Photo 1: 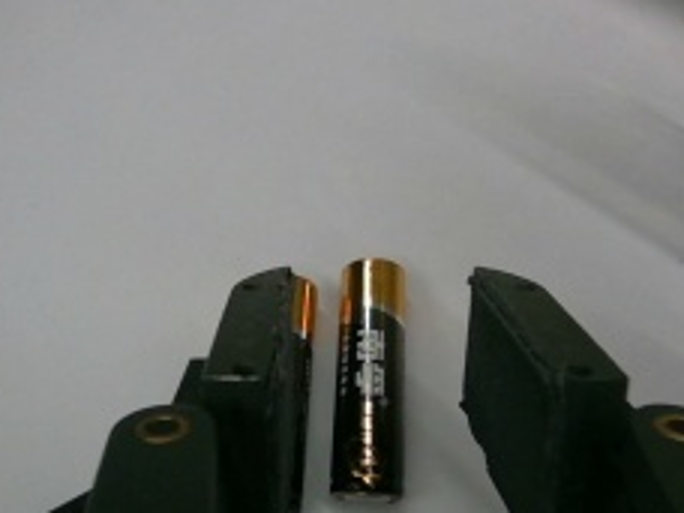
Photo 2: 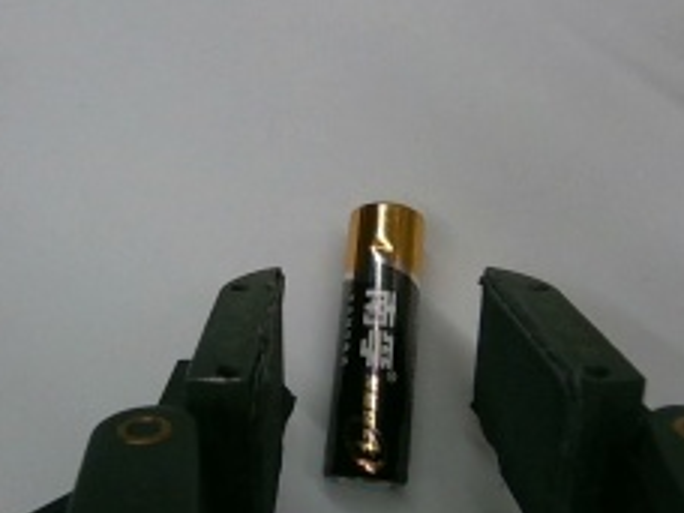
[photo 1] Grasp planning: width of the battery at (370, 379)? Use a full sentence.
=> To grasp the battery at (370, 379), the gripper must open about 1.3 centimeters.
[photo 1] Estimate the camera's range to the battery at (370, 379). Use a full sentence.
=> Seen from the camera, the battery at (370, 379) lies at a depth of 13.3 centimeters.
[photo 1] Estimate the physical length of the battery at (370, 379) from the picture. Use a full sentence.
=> Along its longest axis, the battery at (370, 379) measures 5.0 centimeters.
